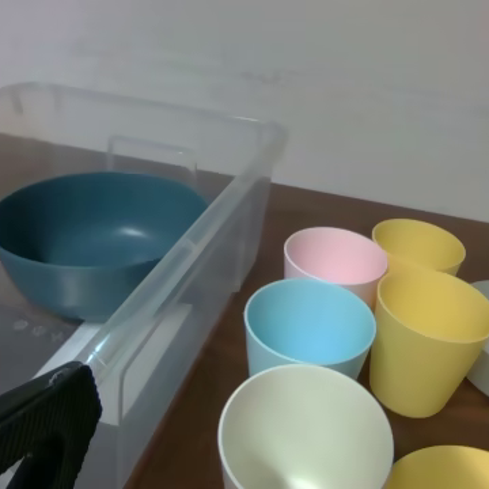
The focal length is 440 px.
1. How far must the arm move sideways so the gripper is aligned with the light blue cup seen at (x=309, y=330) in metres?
right 0.004 m
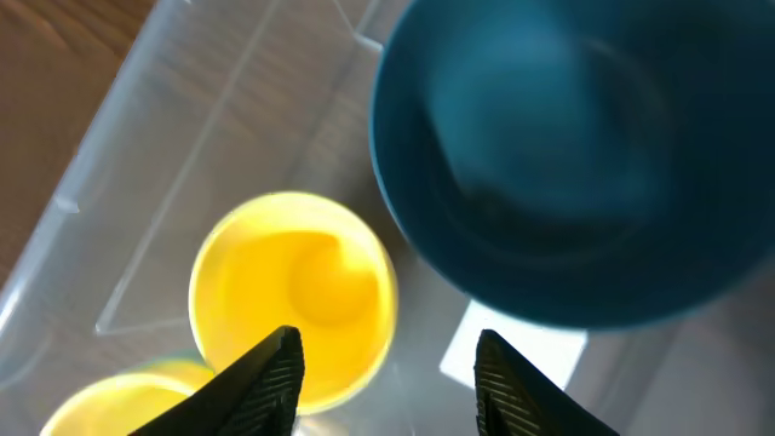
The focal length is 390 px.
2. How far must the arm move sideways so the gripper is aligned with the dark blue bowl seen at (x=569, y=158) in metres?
right 0.102 m
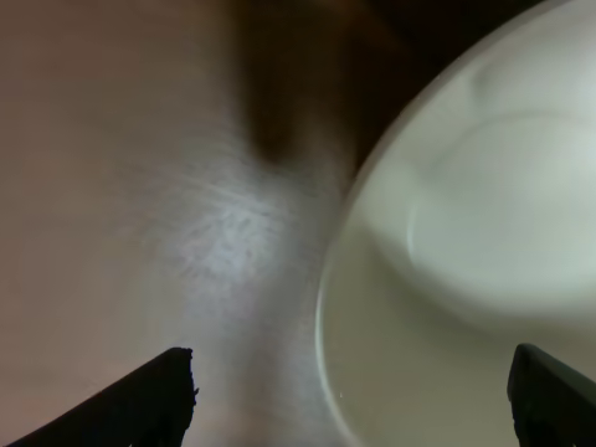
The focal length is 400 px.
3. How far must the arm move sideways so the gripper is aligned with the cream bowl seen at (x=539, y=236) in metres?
right 0.084 m
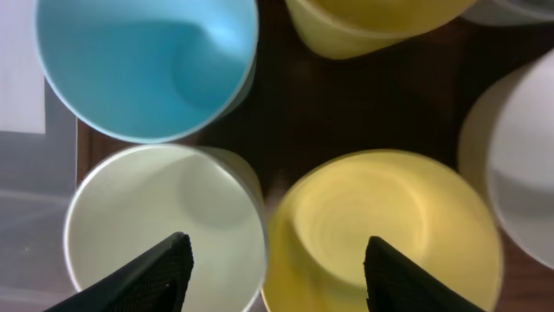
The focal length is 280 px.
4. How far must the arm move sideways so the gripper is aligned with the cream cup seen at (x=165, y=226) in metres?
left 0.063 m
